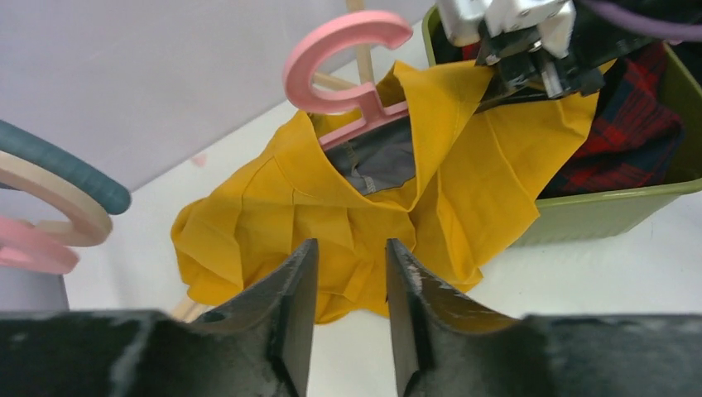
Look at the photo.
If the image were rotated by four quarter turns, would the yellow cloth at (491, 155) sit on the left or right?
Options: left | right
right
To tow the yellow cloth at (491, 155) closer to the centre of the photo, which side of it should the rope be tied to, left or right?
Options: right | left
left
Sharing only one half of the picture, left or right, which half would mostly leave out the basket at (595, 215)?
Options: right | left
left
